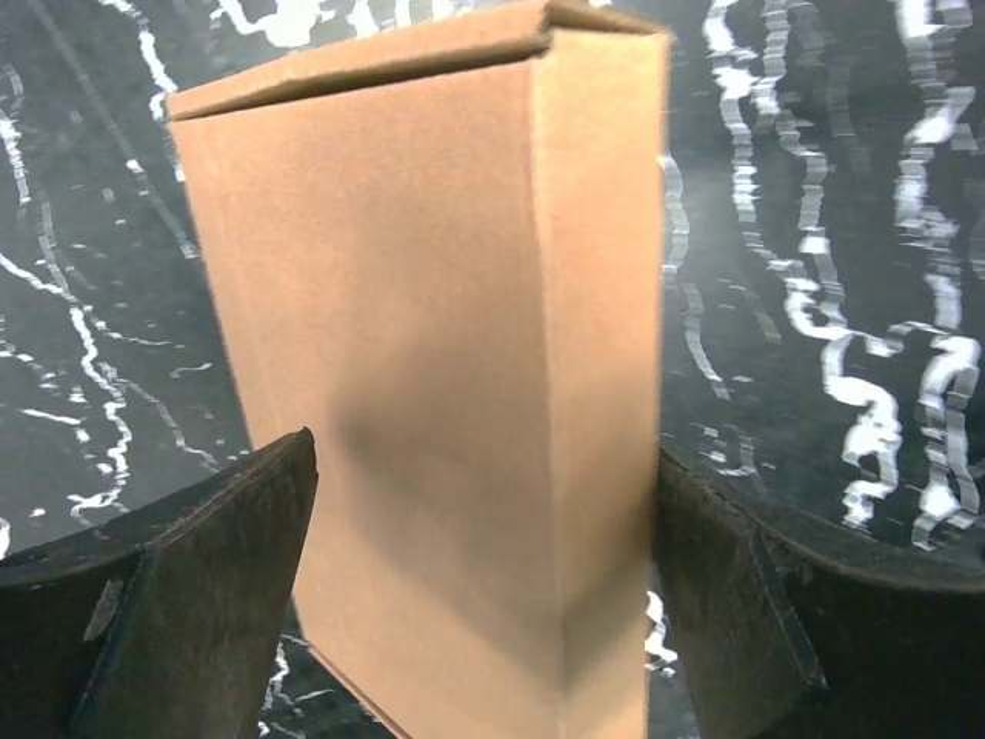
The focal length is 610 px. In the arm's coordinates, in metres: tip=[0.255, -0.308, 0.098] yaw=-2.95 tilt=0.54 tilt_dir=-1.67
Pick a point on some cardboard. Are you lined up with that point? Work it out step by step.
Cardboard: pixel (425, 200)
Where the gripper would land: (474, 450)
Offset right in the image ≈ -0.011 m
Offset up in the image ≈ 0.062 m
Image right, in the arm's axes = (cos(yaw), sin(yaw)) = (cos(-2.95), sin(-2.95)) = (-0.982, -0.190)
Image up, in the arm's axes = (-sin(yaw), cos(yaw)) = (0.190, -0.982)
Move = offset right * image right + offset up * image up = -0.011 * (-0.982, -0.190) + 0.062 * (0.190, -0.982) = (0.023, -0.059) m
New position = tip + move = (0.255, -0.308) + (0.023, -0.059) = (0.278, -0.367) m
Length of the move = sqrt(0.023^2 + (-0.059)^2) = 0.063 m
Lined up (within 0.02 m)? 0.063 >= 0.02, so no
